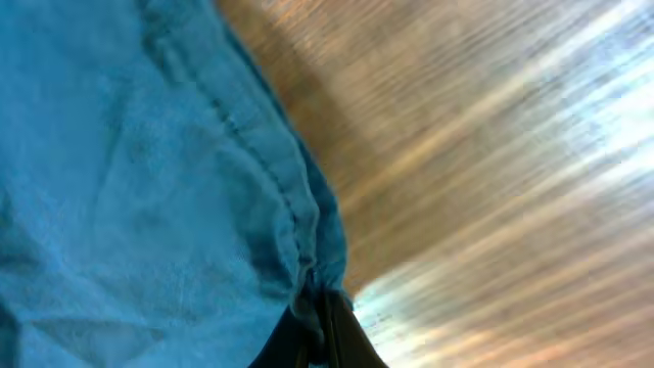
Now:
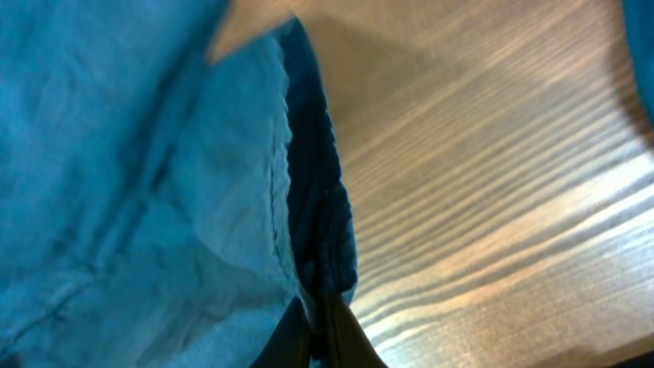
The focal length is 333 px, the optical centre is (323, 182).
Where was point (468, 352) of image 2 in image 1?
out of view
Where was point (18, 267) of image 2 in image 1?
out of view
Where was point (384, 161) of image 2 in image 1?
[374, 256]
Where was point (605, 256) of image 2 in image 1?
out of view
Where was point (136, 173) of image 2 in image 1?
out of view
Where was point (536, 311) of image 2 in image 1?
out of view
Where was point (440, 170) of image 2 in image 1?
[531, 272]
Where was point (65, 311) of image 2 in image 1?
out of view
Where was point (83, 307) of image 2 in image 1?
out of view
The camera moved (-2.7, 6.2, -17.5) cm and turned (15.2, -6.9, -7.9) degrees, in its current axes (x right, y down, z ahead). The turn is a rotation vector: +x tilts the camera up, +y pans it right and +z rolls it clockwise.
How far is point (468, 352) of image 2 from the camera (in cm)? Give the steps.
In image 1: out of view, so can't triangulate
Estimated depth ≈ 25.5 cm
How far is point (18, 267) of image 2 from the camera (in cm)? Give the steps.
In image 1: out of view, so can't triangulate
Estimated depth ≈ 32.2 cm
